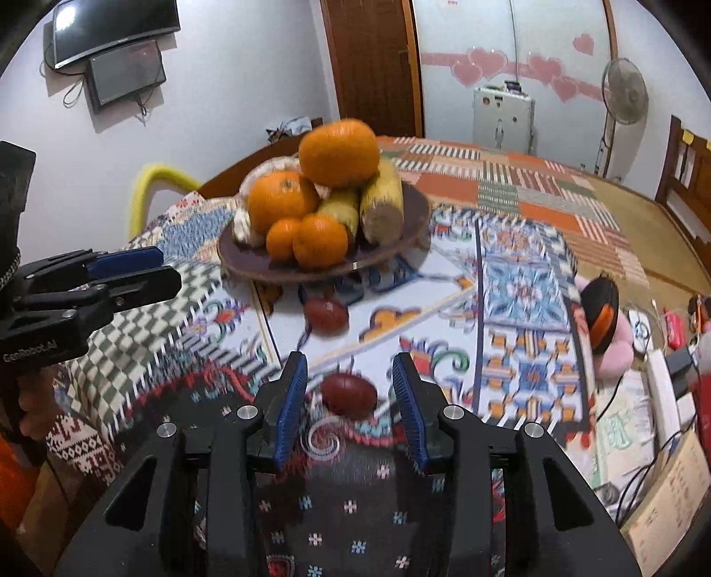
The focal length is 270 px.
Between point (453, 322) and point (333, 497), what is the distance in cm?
12.0

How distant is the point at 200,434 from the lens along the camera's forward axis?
6.7cm

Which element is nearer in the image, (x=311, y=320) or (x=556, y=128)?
(x=311, y=320)

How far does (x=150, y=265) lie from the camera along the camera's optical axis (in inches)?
6.16

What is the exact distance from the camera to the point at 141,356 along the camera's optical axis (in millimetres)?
169

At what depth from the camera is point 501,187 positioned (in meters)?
0.69

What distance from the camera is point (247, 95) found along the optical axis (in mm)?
1416

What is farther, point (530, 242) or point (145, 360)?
point (530, 242)

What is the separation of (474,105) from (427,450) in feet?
5.86

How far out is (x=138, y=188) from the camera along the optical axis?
960mm

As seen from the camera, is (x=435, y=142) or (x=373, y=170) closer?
(x=373, y=170)

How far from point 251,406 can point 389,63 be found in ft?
9.29

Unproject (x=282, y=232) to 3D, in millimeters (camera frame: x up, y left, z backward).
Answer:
(44, 46, -187)

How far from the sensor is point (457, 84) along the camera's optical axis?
1.38m

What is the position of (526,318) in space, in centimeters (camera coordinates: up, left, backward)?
(-1.5, -11.6, -15.1)

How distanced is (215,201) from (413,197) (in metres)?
0.32

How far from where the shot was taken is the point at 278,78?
1609mm
